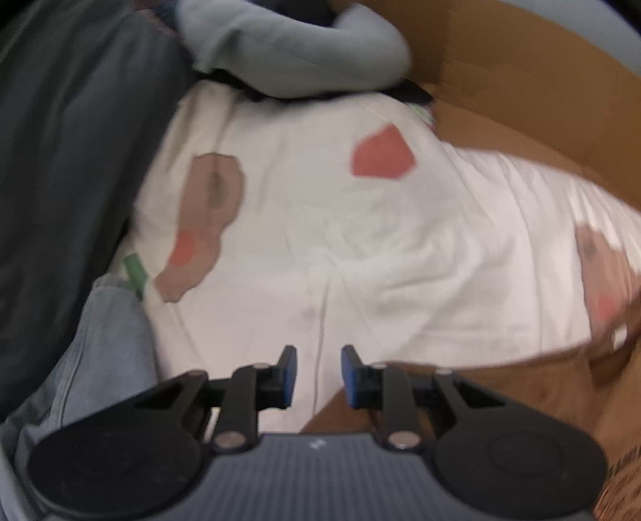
Comparing the point at x=394, y=192 and the point at x=533, y=96, the more distant object is the point at x=533, y=96.
The pale grey sleeve-like garment at x=289, y=52 lies at roughly 0.214 metres from the camera.
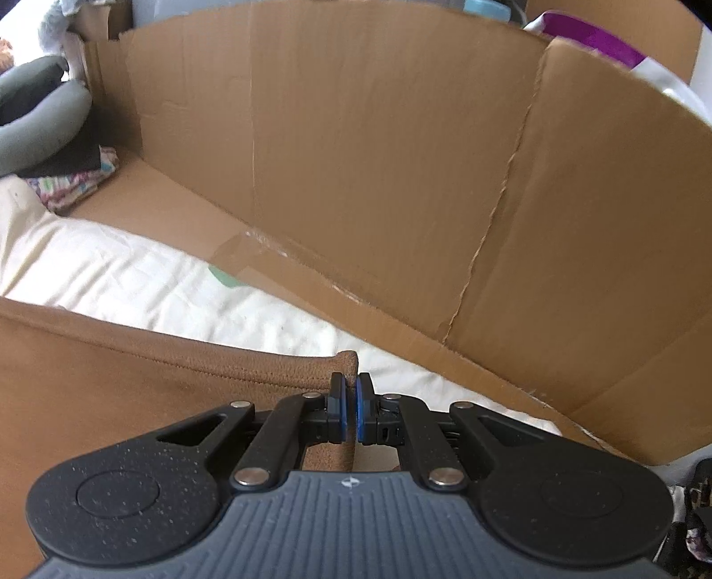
Comparing the brown garment at x=133, y=378 and the cardboard wall at x=356, y=155, the more distant object is the cardboard wall.
The point at x=406, y=307 lies at roughly 0.249 metres from the camera.
